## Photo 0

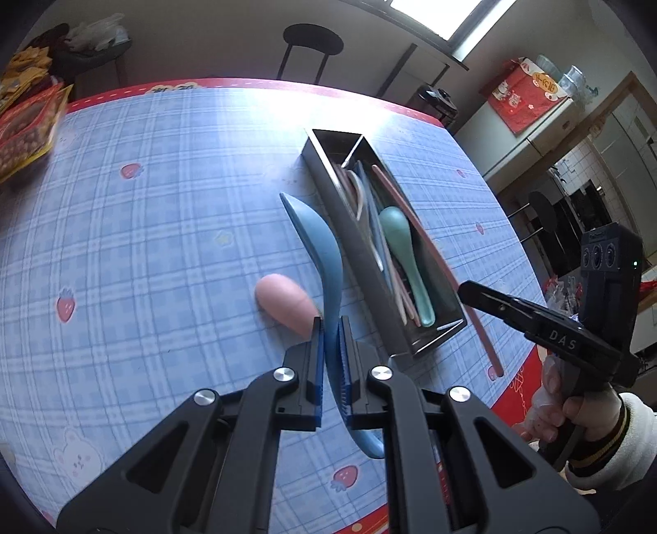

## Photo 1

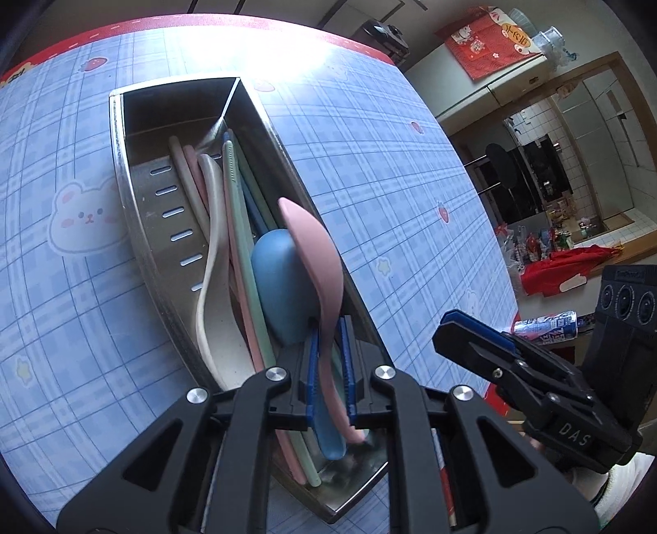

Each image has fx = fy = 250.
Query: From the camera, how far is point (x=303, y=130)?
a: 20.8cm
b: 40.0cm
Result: a: 20.8cm
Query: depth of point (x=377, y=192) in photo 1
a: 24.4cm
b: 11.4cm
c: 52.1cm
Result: a: 24.4cm
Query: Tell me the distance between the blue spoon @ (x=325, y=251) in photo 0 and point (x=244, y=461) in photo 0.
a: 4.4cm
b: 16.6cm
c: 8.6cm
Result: c: 8.6cm
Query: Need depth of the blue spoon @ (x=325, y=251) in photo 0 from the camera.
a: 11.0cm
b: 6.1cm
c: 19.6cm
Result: a: 11.0cm
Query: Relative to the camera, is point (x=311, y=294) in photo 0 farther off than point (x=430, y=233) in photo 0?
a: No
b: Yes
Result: a: No
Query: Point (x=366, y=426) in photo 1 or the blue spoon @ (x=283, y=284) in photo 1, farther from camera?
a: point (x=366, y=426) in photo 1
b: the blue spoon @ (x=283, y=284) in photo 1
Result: b: the blue spoon @ (x=283, y=284) in photo 1
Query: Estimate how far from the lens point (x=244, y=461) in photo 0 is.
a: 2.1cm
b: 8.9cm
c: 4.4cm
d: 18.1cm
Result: c: 4.4cm
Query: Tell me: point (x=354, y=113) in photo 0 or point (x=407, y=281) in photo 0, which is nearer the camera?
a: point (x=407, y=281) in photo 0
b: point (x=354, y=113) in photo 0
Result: a: point (x=407, y=281) in photo 0
